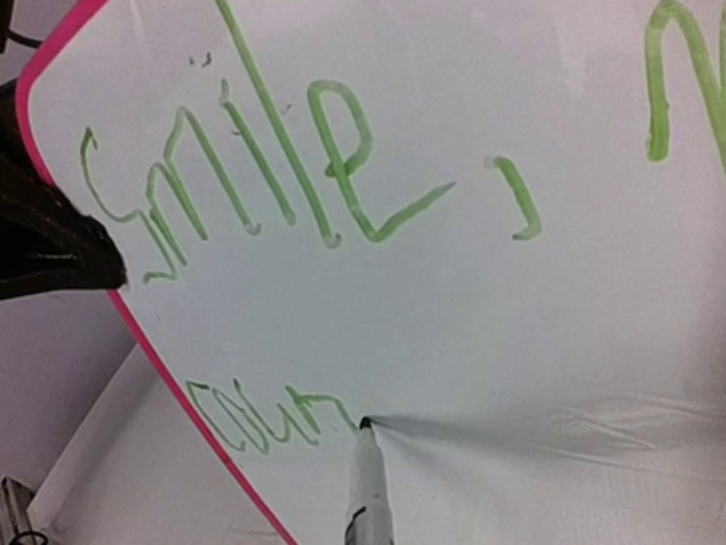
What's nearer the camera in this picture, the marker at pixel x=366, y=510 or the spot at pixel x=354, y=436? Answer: the marker at pixel x=366, y=510
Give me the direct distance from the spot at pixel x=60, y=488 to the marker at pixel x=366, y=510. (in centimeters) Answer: roughly 56.1 centimeters
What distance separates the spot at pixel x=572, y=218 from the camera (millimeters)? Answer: roughly 88 millimeters
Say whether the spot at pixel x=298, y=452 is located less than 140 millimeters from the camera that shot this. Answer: no
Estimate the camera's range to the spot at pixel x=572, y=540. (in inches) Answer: roughly 5.4 inches
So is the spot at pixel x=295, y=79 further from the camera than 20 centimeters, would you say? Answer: no
